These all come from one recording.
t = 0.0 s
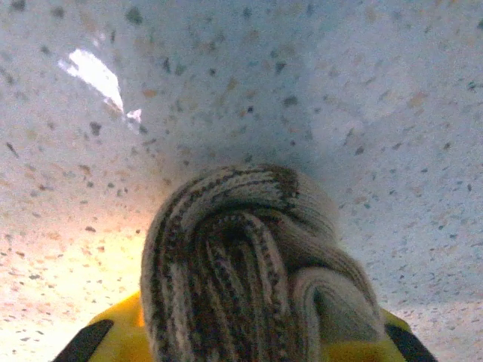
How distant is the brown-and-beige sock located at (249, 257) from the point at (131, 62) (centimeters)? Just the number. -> 4.8
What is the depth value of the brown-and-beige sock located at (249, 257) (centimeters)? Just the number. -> 6.7
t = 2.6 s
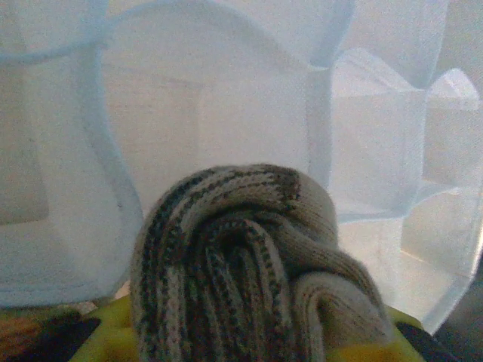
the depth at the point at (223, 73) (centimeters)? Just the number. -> 16.0
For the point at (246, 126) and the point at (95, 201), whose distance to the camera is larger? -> point at (246, 126)
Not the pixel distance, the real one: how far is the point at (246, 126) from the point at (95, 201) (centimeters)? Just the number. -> 9.1
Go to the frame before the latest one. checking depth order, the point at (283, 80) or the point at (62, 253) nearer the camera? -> point at (283, 80)
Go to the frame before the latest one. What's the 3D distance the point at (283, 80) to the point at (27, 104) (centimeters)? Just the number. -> 5.4
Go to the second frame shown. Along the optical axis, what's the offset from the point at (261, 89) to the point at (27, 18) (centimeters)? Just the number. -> -7.0
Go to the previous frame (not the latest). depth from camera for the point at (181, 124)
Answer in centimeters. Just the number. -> 6.7
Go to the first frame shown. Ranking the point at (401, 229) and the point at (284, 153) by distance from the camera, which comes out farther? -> point at (401, 229)
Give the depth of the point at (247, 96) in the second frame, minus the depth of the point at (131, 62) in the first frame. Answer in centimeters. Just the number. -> 11.3
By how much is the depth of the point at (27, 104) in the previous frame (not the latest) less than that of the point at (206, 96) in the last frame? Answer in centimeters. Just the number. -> 9.4
